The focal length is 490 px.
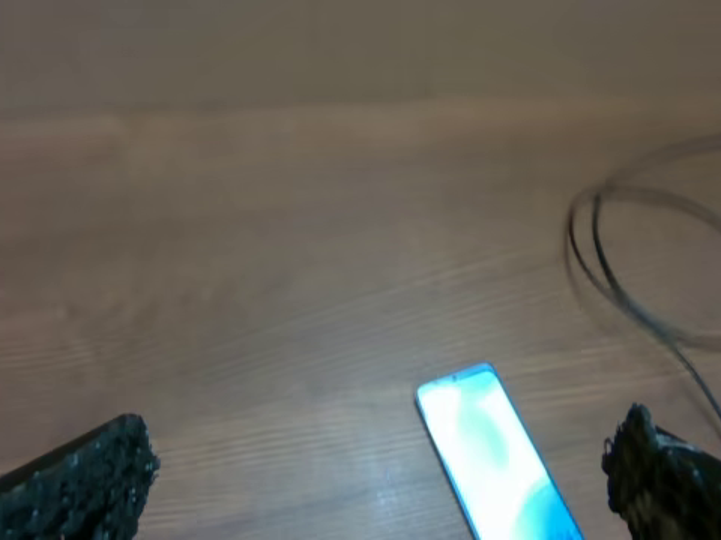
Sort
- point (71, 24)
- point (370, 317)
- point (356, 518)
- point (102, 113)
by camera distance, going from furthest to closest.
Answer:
point (102, 113) > point (71, 24) > point (370, 317) > point (356, 518)

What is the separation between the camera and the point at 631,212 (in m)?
0.55

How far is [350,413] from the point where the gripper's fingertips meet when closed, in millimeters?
310

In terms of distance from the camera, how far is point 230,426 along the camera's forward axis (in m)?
0.38

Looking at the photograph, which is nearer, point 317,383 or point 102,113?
point 317,383

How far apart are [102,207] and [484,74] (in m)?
0.48

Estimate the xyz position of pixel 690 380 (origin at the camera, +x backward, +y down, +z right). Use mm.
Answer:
(-435, 103, 308)

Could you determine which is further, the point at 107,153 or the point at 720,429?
the point at 107,153

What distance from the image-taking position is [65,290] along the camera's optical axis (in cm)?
43.5

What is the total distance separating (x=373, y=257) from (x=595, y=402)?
0.794 ft

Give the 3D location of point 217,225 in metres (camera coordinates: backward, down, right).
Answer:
(-0.487, -0.043, -0.140)

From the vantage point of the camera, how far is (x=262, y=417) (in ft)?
1.27

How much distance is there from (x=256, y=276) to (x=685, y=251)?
467 millimetres

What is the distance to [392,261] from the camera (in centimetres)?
48.2

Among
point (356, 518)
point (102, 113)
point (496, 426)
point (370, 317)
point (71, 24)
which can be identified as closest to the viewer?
point (356, 518)

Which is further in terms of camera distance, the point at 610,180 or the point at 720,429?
the point at 610,180

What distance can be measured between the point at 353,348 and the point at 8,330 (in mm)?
281

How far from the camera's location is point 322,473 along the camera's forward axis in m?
0.37

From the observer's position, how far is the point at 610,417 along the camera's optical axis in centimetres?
40.9

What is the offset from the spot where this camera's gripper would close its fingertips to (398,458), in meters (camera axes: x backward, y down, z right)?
(-0.282, 0.113, 0.025)

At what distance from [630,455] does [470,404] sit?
0.32m

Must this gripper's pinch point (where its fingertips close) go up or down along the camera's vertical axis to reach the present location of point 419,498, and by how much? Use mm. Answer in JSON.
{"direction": "down", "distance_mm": 138}

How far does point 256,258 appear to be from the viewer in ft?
1.54

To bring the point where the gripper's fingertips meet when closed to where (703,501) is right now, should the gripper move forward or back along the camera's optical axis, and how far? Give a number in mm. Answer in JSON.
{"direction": "back", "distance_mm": 26}

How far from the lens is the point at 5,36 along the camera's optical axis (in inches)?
19.05

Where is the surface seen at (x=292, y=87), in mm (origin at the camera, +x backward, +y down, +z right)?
(-589, -218, -81)

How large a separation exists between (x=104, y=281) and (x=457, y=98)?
468 millimetres
